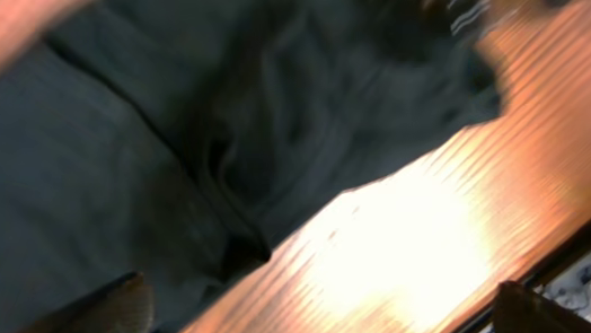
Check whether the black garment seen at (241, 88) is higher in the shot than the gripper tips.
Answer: Yes.
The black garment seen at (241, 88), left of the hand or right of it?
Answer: That's left.
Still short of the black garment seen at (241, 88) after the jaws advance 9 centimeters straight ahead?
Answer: yes
